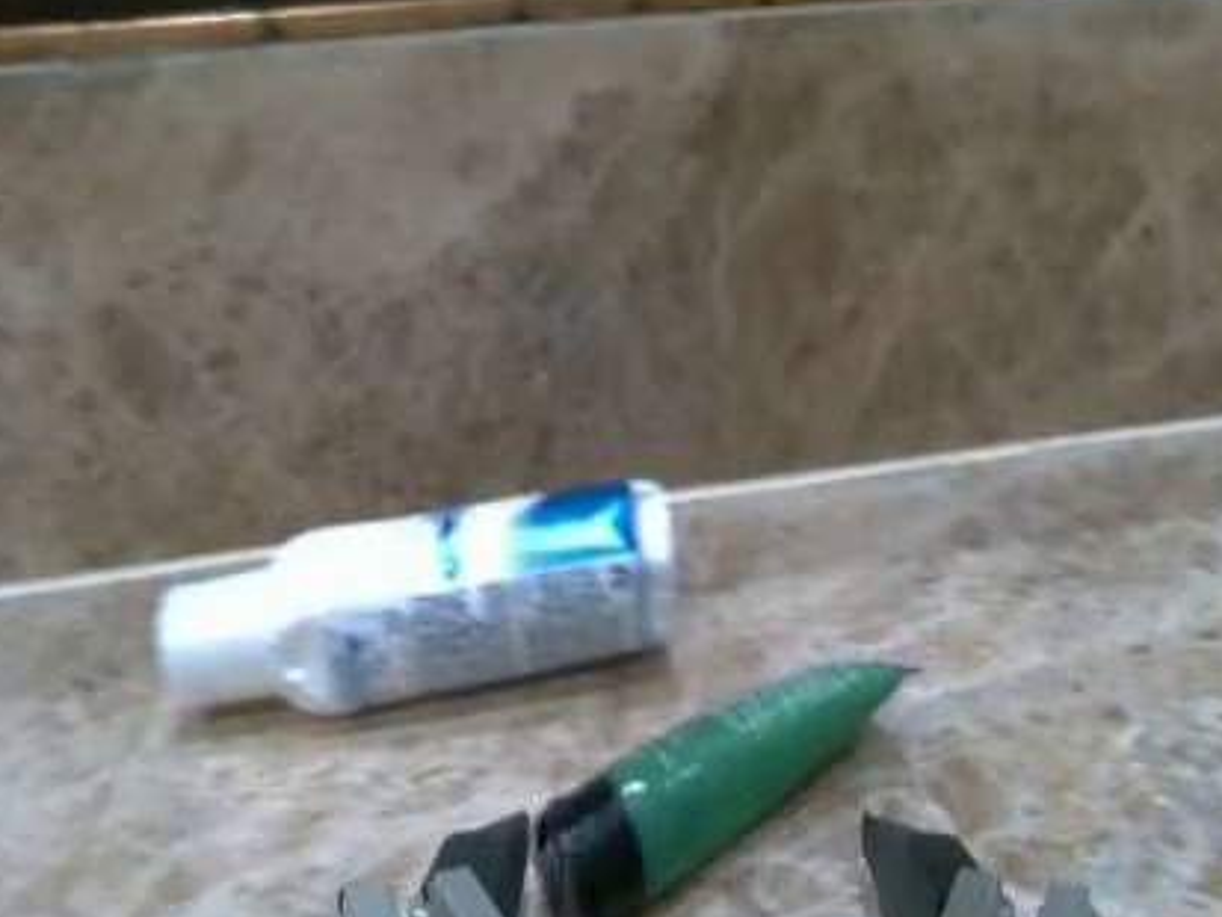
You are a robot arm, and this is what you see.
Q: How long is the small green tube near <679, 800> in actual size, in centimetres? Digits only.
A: 9.5
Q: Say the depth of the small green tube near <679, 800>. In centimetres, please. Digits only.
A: 22.2
